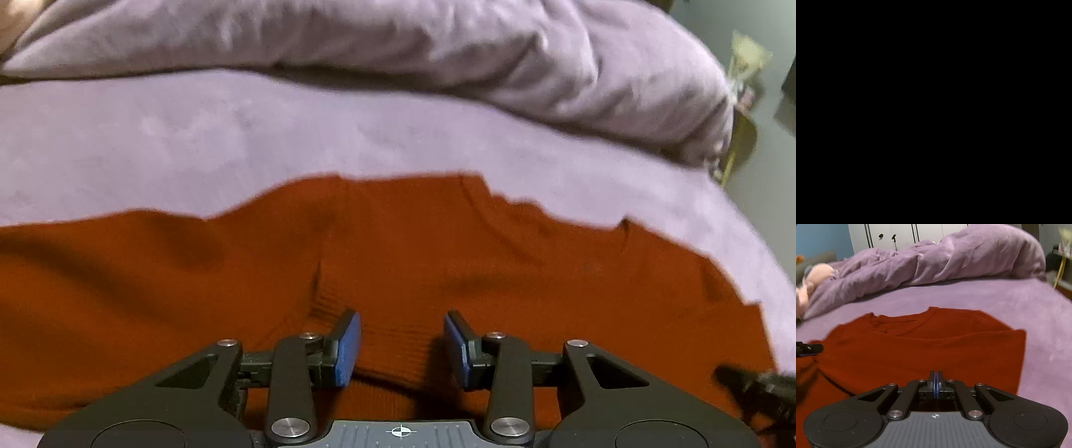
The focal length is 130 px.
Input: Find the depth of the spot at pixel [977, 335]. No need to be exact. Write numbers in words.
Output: twenty centimetres
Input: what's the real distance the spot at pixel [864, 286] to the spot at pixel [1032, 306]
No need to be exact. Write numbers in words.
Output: fifty-nine centimetres
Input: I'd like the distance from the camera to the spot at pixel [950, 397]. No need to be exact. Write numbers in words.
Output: nine centimetres
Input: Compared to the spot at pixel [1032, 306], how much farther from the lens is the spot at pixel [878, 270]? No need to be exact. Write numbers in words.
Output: nineteen centimetres
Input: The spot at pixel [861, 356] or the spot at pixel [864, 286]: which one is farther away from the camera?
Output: the spot at pixel [864, 286]
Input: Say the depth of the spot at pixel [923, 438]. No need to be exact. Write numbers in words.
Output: four centimetres
